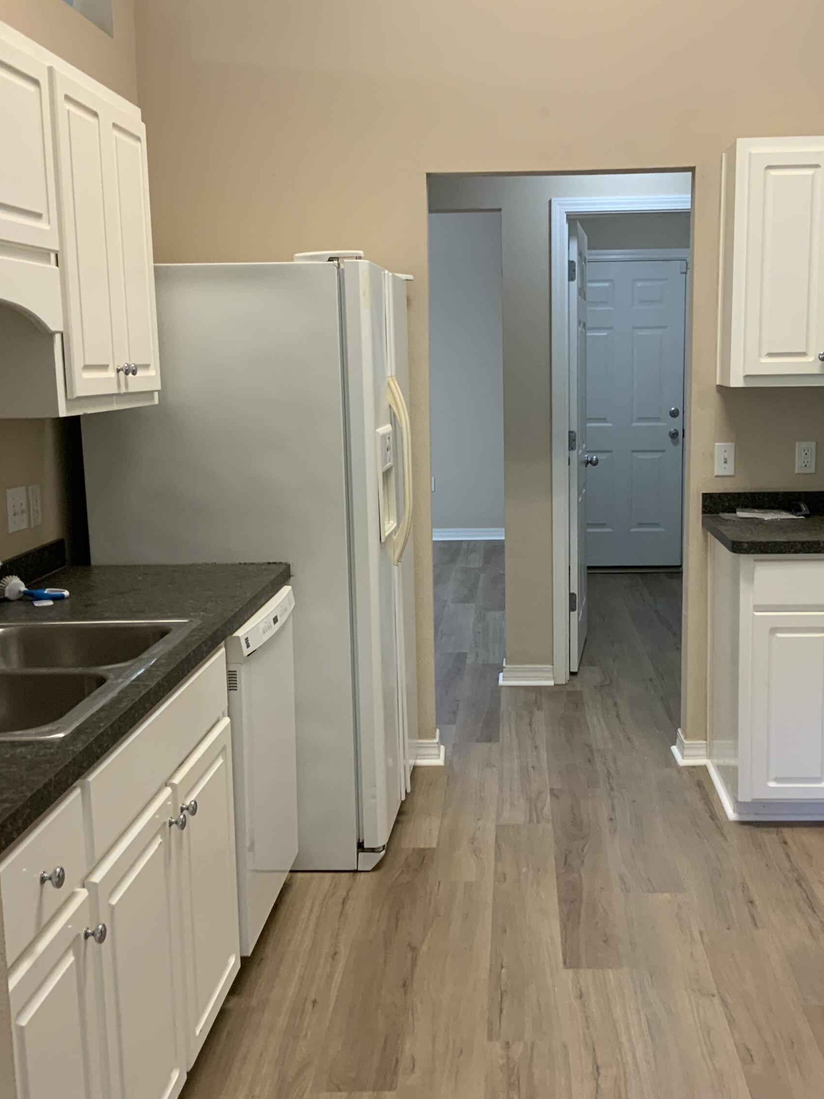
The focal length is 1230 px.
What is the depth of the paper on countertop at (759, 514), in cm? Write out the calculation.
Edges: (722, 513), (805, 516)
True size ≈ 28.2 cm
Size in the image = √((805 − 722)² + (516 − 513)²) = 83 px
Depth = focal length × true size / size in the image = 1230 × 28.2 / 83 = 417.9 cm
